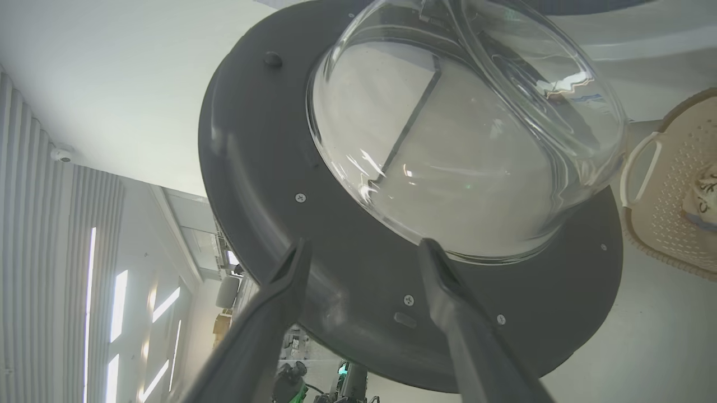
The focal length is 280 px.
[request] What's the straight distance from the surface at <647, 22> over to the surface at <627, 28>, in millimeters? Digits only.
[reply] 21
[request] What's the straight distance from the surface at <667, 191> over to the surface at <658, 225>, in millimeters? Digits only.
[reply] 38
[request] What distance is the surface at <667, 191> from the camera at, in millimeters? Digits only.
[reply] 287
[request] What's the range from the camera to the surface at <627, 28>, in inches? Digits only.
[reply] 12.5
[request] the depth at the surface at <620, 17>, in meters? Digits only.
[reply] 0.306
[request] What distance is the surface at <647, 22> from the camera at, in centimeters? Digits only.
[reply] 29.9
